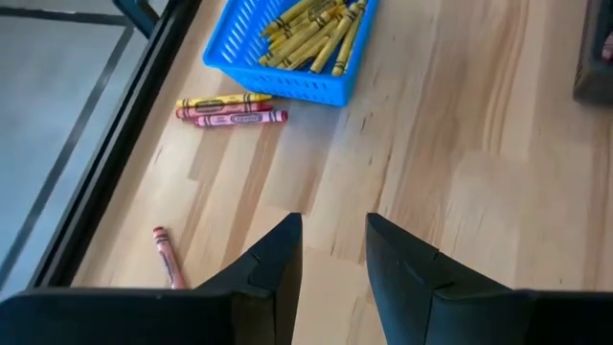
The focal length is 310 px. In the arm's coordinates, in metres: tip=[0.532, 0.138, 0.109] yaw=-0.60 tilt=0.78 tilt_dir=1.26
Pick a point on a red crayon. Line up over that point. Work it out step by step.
Red crayon: at (230, 108)
Going straight down, the gripper lands at: (368, 264)
Error right in the image: about -0.108 m
Error up in the image: about 0.131 m
Image right, in the arm's axes = (cos(yaw), sin(yaw)) = (cos(-0.60), sin(-0.60)) = (0.825, -0.565)
Image up, in the arm's axes = (-sin(yaw), cos(yaw)) = (0.565, 0.825)
Move = error right * image right + error up * image up = -0.108 * (0.825, -0.565) + 0.131 * (0.565, 0.825) = (-0.015, 0.169) m
Goal = tip + move = (0.532, 0.138) + (-0.015, 0.169) = (0.517, 0.307) m
Length of the move = sqrt((-0.015)^2 + 0.169^2) = 0.170 m
Lined up before moving (within 0.02 m)? 0.170 >= 0.02, so no
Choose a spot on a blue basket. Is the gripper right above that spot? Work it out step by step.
Blue basket: at (286, 78)
Going straight down, the gripper lands at: (368, 264)
Error right in the image: about -0.040 m
Error up in the image: about 0.115 m
Image right, in the arm's axes = (cos(yaw), sin(yaw)) = (cos(-0.60), sin(-0.60)) = (0.825, -0.565)
Image up, in the arm's axes = (-sin(yaw), cos(yaw)) = (0.565, 0.825)
Move = error right * image right + error up * image up = -0.040 * (0.825, -0.565) + 0.115 * (0.565, 0.825) = (0.032, 0.117) m
Goal = tip + move = (0.532, 0.138) + (0.032, 0.117) = (0.564, 0.255) m
Length of the move = sqrt(0.032^2 + 0.117^2) = 0.121 m
Lined up (within 0.02 m)? 0.121 >= 0.02, so no
